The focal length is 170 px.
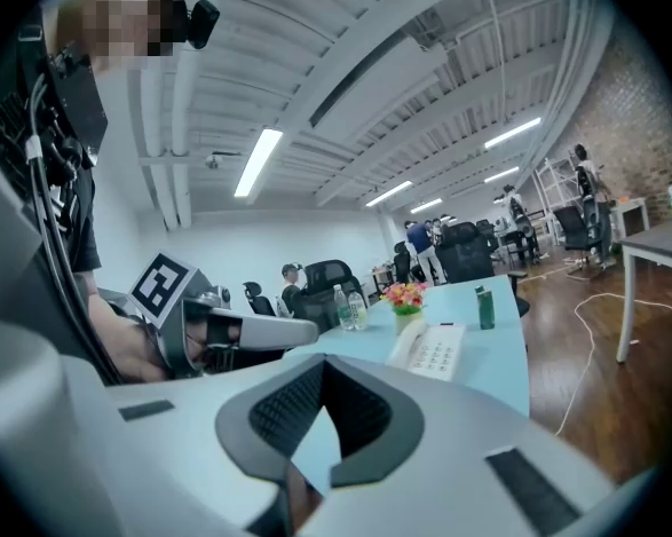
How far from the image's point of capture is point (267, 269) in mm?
2963

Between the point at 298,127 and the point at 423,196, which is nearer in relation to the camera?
the point at 298,127

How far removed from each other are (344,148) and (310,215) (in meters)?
1.567

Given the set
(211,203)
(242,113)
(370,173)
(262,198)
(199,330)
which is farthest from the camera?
(370,173)

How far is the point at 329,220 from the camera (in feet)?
12.988

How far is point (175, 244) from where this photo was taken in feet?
7.021

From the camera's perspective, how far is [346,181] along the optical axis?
127.00 inches

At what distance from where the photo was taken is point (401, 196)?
4881 millimetres

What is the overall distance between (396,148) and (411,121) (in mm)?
491

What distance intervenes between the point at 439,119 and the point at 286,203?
3099 mm

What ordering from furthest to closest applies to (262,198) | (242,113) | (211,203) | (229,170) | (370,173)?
(370,173) > (262,198) > (211,203) > (229,170) > (242,113)

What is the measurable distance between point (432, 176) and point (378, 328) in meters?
5.582

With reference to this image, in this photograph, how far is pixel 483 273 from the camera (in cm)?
124.6

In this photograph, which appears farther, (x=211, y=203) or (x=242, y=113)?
(x=211, y=203)

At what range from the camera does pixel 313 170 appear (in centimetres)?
298.9

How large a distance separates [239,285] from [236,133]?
7.419 feet

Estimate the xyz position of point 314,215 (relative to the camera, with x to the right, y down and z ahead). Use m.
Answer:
(-0.482, -1.179, 3.747)

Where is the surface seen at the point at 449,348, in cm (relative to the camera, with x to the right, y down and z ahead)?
(26.5, 18.7, 34.6)

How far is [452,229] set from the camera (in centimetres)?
138.7

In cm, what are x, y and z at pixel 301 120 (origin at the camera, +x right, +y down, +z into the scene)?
(-34.9, -156.7, 147.8)

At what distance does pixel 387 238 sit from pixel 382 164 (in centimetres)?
205.4

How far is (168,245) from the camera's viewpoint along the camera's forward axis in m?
2.076

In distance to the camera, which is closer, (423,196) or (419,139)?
(419,139)
